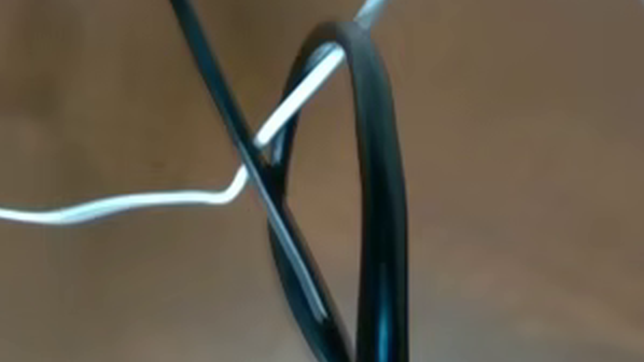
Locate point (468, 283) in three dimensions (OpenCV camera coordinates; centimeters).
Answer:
(9.0, 6.2, 42.0)

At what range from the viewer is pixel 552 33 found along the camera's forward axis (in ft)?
1.433

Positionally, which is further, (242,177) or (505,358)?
(242,177)

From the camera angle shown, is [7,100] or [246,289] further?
[7,100]

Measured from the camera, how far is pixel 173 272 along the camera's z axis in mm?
493

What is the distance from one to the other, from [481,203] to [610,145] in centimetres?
8.4

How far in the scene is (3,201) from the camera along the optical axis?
56.0cm

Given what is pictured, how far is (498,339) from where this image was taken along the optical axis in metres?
0.406

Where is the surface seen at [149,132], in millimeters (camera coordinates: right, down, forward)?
(-126, -35, 526)

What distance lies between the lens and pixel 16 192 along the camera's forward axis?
55.7 centimetres

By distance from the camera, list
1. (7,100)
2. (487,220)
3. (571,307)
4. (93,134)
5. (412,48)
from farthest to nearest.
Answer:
1. (7,100)
2. (93,134)
3. (412,48)
4. (487,220)
5. (571,307)

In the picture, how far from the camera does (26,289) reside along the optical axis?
1.749 ft

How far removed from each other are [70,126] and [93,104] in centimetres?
2.5

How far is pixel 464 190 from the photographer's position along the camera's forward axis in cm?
43.4

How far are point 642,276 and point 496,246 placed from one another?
0.085m

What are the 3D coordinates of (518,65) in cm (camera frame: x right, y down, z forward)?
(12.5, -7.3, 44.0)

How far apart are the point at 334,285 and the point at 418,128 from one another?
0.115 m

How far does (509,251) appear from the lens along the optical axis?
0.416m

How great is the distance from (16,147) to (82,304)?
14.6cm

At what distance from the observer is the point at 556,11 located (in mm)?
439

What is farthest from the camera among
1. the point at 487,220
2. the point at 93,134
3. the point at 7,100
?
the point at 7,100

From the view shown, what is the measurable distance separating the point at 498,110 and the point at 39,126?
0.357 metres

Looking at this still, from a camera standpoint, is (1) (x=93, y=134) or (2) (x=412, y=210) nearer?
(2) (x=412, y=210)
